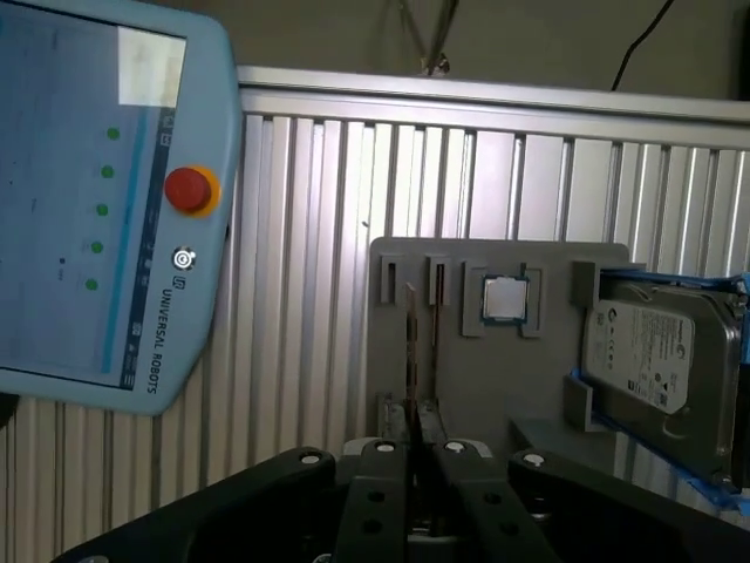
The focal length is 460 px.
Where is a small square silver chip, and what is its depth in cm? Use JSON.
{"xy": [504, 299], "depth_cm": 35.5}
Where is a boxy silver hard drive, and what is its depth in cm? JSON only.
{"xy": [662, 352], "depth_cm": 27.2}
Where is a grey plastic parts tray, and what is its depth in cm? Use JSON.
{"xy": [517, 377], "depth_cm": 37.1}
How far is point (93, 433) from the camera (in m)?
0.38
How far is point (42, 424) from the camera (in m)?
0.38
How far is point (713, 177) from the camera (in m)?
0.37
